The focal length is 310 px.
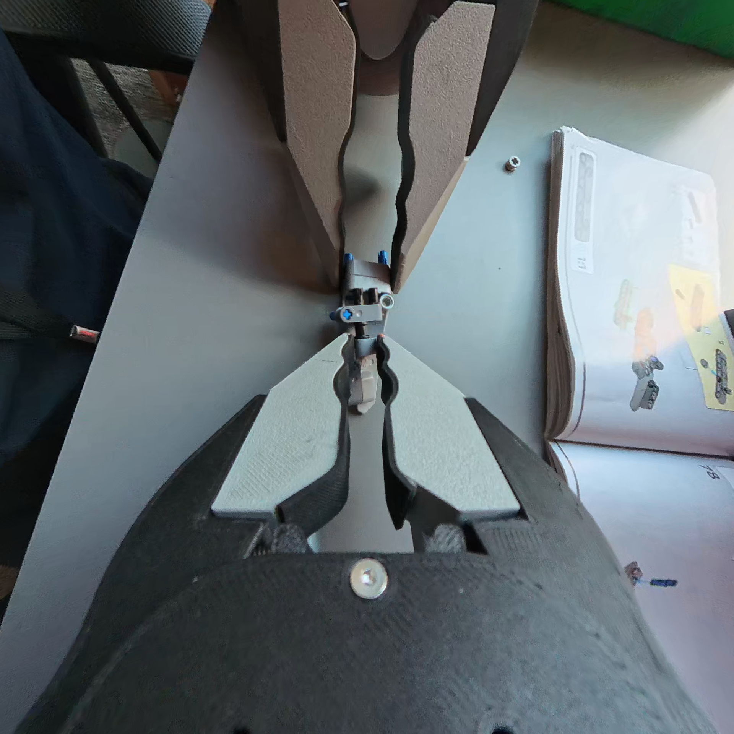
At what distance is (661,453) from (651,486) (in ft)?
0.096

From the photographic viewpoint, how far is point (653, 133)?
21.6cm

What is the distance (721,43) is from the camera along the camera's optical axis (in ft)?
0.744

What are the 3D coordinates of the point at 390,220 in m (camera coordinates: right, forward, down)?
(0.014, 0.175, -0.083)

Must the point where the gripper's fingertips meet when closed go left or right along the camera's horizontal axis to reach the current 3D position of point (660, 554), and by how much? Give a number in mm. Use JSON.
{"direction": "right", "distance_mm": 156}

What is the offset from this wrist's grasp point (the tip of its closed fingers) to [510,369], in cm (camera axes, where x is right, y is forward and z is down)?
(8.3, 2.3, 1.5)

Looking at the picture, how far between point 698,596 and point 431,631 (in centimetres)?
23.7

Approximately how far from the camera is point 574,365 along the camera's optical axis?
16.1 centimetres

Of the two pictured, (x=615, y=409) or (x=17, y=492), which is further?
(x=17, y=492)

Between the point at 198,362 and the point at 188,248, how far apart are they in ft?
0.190

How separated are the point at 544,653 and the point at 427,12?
18.1 centimetres

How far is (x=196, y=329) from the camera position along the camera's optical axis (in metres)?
0.150

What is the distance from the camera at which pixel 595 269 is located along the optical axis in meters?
0.185

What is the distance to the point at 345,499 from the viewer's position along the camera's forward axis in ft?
0.254

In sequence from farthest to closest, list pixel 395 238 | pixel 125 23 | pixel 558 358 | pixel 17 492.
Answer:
pixel 125 23 > pixel 17 492 > pixel 558 358 > pixel 395 238

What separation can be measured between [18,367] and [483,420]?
0.237 meters

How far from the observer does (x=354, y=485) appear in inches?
6.04

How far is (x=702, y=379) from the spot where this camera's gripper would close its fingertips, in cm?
19.6

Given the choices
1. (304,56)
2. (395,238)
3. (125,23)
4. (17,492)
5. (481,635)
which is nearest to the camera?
(481,635)

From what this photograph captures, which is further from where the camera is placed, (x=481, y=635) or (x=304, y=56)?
(x=304, y=56)

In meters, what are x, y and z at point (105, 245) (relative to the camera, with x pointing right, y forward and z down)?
(-0.177, 0.209, -0.082)

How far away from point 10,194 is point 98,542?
0.182 m

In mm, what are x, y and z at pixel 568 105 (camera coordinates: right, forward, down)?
(135, 206, -175)

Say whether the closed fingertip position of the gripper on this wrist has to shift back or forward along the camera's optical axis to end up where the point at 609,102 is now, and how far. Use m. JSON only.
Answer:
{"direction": "forward", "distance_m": 0.060}

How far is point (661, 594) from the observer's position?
169mm

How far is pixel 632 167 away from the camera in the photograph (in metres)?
0.204

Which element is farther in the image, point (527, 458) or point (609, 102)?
point (609, 102)
